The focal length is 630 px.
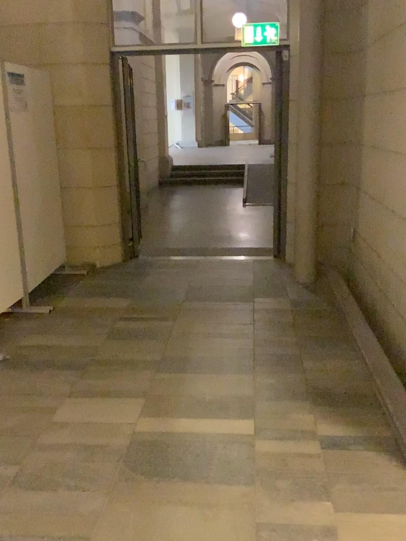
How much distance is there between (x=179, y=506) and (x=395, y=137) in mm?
2855

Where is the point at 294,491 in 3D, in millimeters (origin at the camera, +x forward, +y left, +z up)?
(2556, -374, -903)

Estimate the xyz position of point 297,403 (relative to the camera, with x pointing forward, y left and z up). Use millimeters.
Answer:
(3358, -506, -711)

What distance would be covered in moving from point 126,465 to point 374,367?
1.70 meters

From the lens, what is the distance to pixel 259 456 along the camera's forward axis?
2.84 metres

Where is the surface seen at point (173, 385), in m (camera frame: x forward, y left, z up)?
(3.61, 0.17, -0.66)

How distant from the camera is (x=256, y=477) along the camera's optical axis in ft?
8.76

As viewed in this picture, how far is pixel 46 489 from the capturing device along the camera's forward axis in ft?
8.52

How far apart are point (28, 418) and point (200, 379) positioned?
3.28 ft

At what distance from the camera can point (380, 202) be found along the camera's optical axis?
466 centimetres

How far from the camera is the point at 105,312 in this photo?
491cm

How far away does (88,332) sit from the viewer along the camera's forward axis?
4479mm

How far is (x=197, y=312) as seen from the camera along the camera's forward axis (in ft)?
16.0

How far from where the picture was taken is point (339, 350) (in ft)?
13.5

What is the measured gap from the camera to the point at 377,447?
2896 mm
